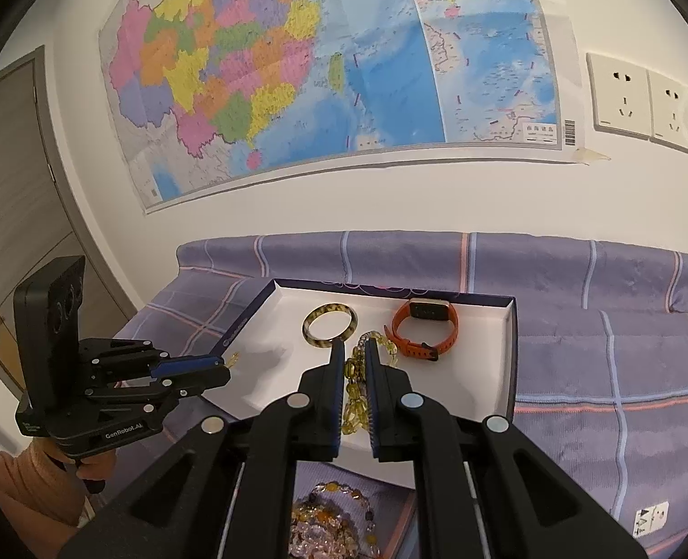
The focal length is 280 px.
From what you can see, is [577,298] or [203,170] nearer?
[577,298]

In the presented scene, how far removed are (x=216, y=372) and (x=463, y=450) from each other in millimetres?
175

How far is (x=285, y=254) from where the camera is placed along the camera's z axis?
0.45 m

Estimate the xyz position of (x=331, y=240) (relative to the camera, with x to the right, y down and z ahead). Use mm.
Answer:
(-19, -57, 403)

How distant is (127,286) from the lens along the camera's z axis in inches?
46.90

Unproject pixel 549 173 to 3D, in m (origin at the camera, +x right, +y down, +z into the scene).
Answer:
(0.228, -0.118, 0.229)

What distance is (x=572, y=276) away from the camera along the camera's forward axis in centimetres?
25.4

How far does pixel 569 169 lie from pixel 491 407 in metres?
0.26

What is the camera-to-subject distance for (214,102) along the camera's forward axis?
341 mm

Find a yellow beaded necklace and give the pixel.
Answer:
[356,392]

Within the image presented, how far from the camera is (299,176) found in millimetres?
378

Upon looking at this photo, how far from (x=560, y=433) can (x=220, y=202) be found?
0.59 m

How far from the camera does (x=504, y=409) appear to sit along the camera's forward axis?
171mm

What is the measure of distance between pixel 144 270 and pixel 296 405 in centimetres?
118.8

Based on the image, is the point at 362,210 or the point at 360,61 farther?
the point at 362,210

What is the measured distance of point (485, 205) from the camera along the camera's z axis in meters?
0.29

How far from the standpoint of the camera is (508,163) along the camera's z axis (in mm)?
248

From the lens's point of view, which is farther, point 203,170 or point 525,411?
point 203,170
